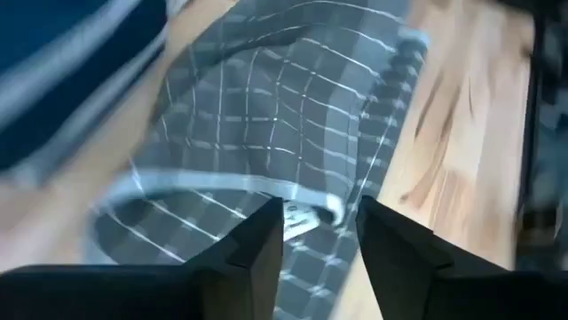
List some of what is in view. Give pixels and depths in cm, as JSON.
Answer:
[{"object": "grid cloth", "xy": [267, 116], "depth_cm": 35.7}]

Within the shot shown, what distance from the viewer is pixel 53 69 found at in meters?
0.218

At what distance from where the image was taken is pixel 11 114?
206 mm

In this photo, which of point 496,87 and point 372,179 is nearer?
point 372,179

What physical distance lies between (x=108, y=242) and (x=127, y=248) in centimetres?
1.9

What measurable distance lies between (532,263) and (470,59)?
31.1cm

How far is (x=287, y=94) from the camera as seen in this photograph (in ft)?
1.223

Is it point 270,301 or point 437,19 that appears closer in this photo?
point 270,301

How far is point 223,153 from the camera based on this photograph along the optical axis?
1.073 ft

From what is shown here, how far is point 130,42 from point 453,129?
40.4 centimetres

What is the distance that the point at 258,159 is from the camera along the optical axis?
1.077ft

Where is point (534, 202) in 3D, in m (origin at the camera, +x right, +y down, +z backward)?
(0.298, 0.048, -0.341)

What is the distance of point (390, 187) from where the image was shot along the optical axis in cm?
33.4

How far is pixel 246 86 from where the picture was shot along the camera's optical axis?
0.363 metres

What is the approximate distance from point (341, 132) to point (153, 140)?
22.2 centimetres

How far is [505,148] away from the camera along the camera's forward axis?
0.378m

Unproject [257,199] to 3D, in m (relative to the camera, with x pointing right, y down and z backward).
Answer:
(-0.030, 0.039, -0.305)

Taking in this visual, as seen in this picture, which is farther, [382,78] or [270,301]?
[382,78]
